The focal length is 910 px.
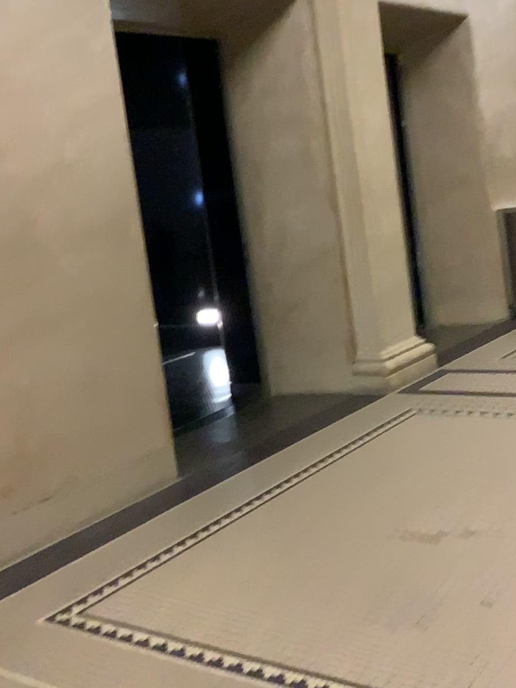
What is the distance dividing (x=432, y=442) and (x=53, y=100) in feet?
8.48

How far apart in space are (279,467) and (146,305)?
108 centimetres

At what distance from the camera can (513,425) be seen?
4.94m

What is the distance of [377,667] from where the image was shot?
2.76 m

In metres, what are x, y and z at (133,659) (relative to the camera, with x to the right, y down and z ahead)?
(-0.39, 1.00, 2.99)

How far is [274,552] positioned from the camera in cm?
372

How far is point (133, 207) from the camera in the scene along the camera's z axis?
4.81 m

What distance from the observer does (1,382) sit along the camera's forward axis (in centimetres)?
399

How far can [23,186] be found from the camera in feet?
13.3

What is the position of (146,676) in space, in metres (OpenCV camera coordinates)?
(-0.34, 1.01, 2.87)

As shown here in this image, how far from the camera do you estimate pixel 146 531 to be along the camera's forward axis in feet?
13.5

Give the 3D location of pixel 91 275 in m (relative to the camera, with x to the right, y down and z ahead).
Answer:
(-0.81, -0.33, 4.41)

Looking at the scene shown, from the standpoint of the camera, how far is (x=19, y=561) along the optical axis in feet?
13.2

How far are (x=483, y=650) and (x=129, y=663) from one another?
1.09m

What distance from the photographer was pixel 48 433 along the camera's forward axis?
4.21 meters
